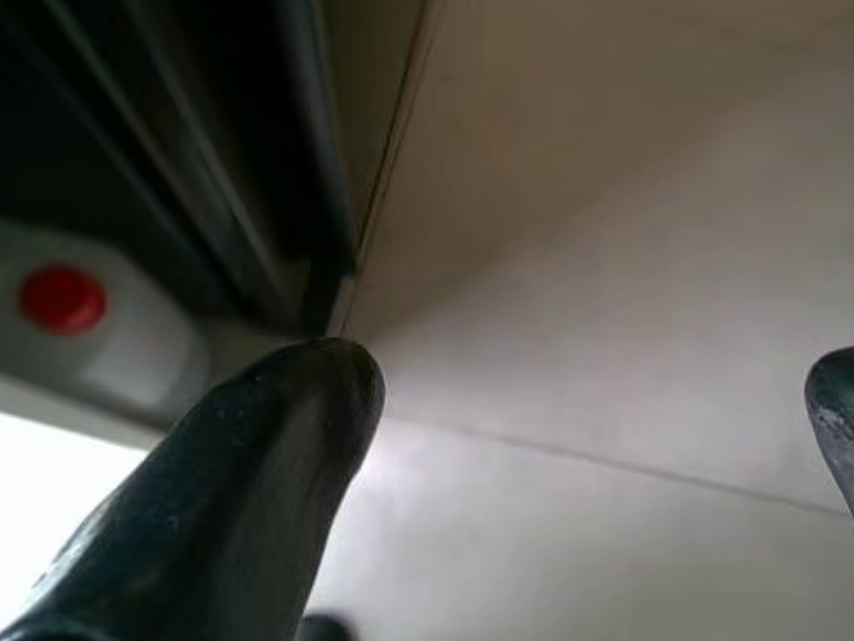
I'm about to grab the red cap at [73, 318]. How wide is it (inches)? Answer in JSON.
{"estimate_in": 2.2}
